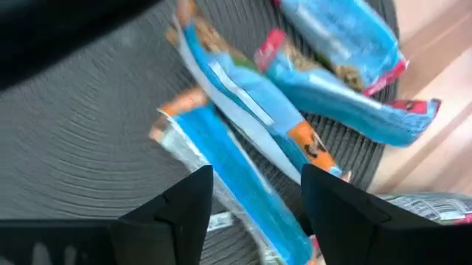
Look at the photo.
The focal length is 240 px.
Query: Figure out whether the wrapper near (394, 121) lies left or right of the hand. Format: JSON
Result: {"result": "right"}
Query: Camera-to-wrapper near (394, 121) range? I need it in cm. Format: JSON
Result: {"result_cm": 14.7}
